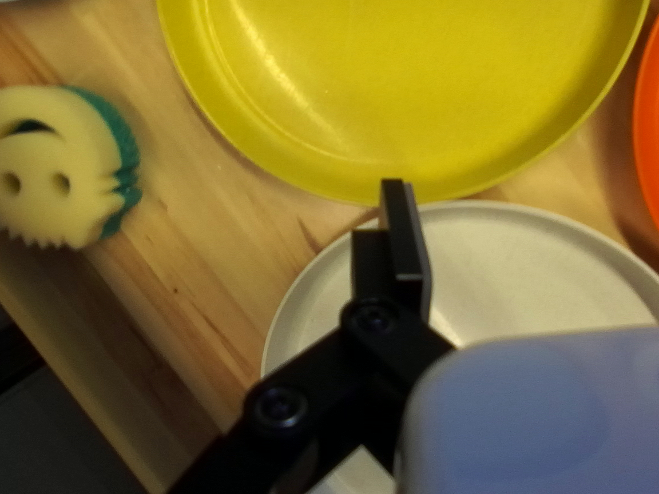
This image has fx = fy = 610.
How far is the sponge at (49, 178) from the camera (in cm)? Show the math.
Physical size ≈ 9.4 cm
Opposite edges: (49, 245), (51, 86)
Size in pixels = √((51 - 49)² + (245 - 86)²) = 159 px
Depth = focal length · physical size / size in pixels = 610 · 9.4 / 159 = 36.1 cm
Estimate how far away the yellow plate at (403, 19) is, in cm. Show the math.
Physical size ≈ 23.7 cm
Opposite edges: (169, 44), (631, 44)
Size in pixels = 631 - 169 = 462 px
Depth = focal length · physical size / size in pixels = 610 · 23.7 / 462 = 31.3 cm
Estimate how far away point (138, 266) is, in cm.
40.3
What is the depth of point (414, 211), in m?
0.129
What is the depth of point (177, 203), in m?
0.386
